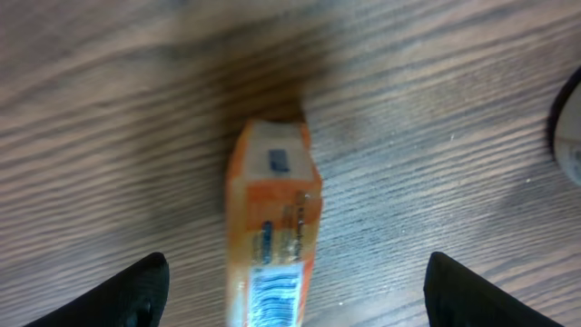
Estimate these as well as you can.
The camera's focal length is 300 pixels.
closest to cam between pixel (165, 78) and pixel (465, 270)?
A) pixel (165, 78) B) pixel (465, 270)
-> B)
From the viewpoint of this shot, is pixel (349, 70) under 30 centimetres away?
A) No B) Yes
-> B)
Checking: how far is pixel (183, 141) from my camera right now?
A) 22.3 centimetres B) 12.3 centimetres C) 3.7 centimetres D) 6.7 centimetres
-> B)
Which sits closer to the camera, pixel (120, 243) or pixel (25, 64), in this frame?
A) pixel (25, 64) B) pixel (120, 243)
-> A)
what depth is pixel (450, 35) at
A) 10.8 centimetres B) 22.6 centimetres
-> A)
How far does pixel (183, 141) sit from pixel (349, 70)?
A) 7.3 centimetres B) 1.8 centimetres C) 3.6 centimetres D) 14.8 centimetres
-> A)
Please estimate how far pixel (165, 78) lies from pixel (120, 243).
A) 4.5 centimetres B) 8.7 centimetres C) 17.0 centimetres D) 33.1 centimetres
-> B)
